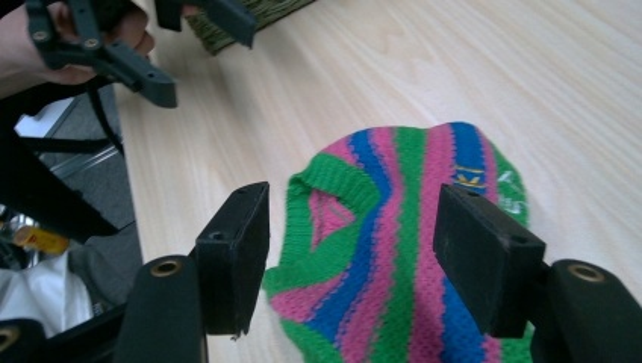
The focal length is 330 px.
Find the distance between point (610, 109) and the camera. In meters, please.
about 0.199 m
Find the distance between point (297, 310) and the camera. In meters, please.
about 0.149 m
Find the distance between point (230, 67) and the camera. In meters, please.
about 0.308 m
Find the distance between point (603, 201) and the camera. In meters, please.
about 0.177 m
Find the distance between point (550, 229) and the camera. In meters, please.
about 0.178 m
